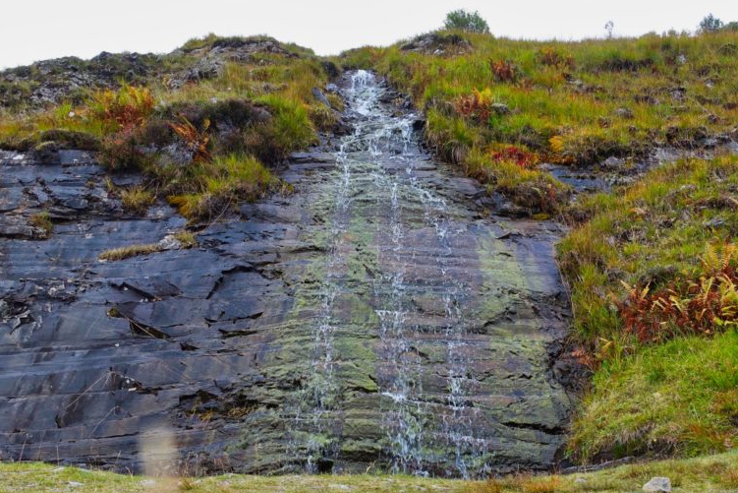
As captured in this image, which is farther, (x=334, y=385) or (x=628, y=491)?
(x=334, y=385)

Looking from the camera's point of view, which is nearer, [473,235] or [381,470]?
[381,470]

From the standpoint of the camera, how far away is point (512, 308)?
33.7 ft

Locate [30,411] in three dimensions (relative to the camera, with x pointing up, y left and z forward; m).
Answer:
(-2.15, 4.38, 8.77)

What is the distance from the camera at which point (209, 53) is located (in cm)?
2234

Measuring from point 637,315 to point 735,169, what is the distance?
5470mm

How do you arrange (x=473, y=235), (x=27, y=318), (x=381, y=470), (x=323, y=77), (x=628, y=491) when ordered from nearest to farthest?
(x=628, y=491), (x=381, y=470), (x=27, y=318), (x=473, y=235), (x=323, y=77)

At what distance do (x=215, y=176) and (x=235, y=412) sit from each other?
595cm

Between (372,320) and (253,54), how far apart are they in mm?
14105

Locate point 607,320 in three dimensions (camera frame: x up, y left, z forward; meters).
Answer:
(-1.13, -3.67, 9.66)

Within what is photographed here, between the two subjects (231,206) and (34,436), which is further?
(231,206)

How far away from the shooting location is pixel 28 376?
30.3 feet

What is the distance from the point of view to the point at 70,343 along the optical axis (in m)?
9.69

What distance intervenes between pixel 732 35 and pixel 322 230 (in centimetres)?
1618

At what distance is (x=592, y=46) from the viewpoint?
2095 cm

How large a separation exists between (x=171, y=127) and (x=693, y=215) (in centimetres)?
1070

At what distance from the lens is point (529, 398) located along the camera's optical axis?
28.6 feet

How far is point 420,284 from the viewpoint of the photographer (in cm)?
1067

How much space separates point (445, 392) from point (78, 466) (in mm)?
4629

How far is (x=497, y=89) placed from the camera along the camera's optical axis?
1676 centimetres

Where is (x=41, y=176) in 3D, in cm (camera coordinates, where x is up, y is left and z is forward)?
(134, 627, 1306)

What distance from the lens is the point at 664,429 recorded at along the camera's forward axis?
7301mm

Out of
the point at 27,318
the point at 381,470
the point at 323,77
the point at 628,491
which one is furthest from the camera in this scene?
the point at 323,77
